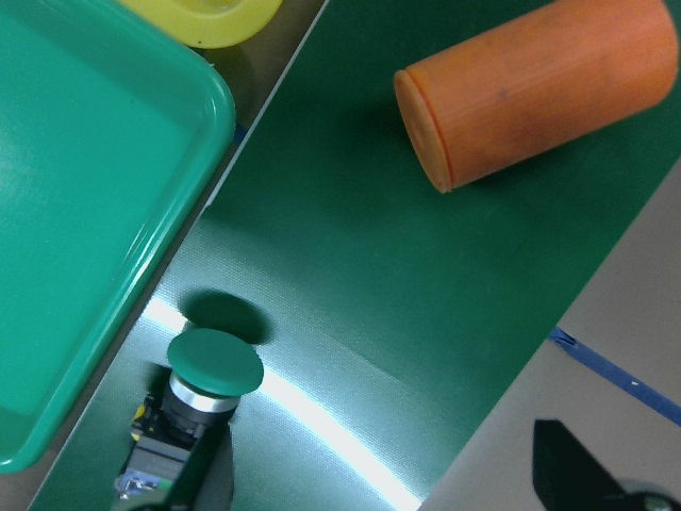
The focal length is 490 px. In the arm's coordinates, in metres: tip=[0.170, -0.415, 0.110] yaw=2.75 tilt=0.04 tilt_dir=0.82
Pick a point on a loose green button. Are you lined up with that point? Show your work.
Loose green button: pixel (208, 389)
Where the gripper would land: (372, 372)
Offset right in the image ≈ -0.063 m
Offset up in the image ≈ 0.004 m
Image right, in the arm's axes = (cos(yaw), sin(yaw)) = (cos(2.75), sin(2.75)) = (-0.924, 0.382)
Image up, in the arm's axes = (-sin(yaw), cos(yaw)) = (-0.382, -0.924)
Move = offset right · image right + offset up · image up = -0.063 · (-0.924, 0.382) + 0.004 · (-0.382, -0.924) = (0.057, -0.028) m
Goal = tip + move = (0.170, -0.415) + (0.057, -0.028) = (0.227, -0.443) m
Length of the move = √(0.057² + (-0.028)²) = 0.064 m
Lined up (within 0.02 m)? 0.064 ≥ 0.02, so no
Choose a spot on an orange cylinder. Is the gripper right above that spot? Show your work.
Orange cylinder: pixel (532, 96)
Where the gripper would land: (372, 372)
Offset right in the image ≈ 0.048 m
Offset up in the image ≈ 0.105 m
Image right, in the arm's axes = (cos(yaw), sin(yaw)) = (cos(2.75), sin(2.75)) = (-0.924, 0.382)
Image up, in the arm's axes = (-sin(yaw), cos(yaw)) = (-0.382, -0.924)
Move = offset right · image right + offset up · image up = 0.048 · (-0.924, 0.382) + 0.105 · (-0.382, -0.924) = (-0.084, -0.079) m
Goal = tip + move = (0.170, -0.415) + (-0.084, -0.079) = (0.086, -0.494) m
Length of the move = √((-0.084)² + (-0.079)²) = 0.115 m
Lined up (within 0.02 m)? 0.115 ≥ 0.02, so no
